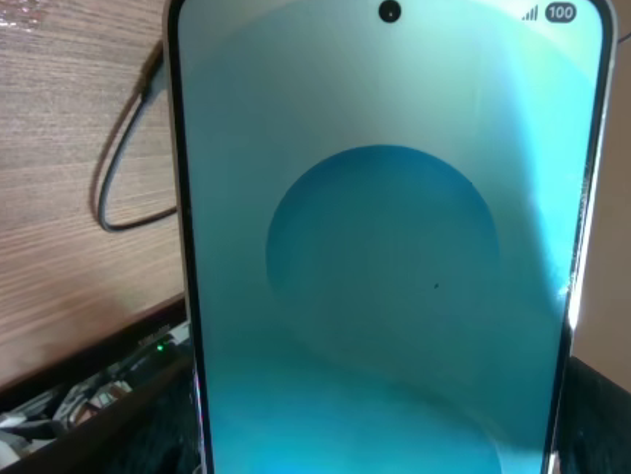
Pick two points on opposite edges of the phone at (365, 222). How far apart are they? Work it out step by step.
Actual size ≈ 7.0 cm
Edges: (179, 220), (587, 226)
Apparent size = √((587 - 179)² + (226 - 220)²) = 408 px
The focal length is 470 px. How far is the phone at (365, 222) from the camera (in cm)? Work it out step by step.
Distance = focal length × actual size / apparent size = 470 × 7.0 / 408 = 8.1 cm
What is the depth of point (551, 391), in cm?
8.9
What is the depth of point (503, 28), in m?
0.072
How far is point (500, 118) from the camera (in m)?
0.076
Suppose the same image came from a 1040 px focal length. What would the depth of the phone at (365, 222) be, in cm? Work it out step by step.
Distance = focal length × actual size / apparent size = 1040 × 7.0 / 408 = 17.8 cm
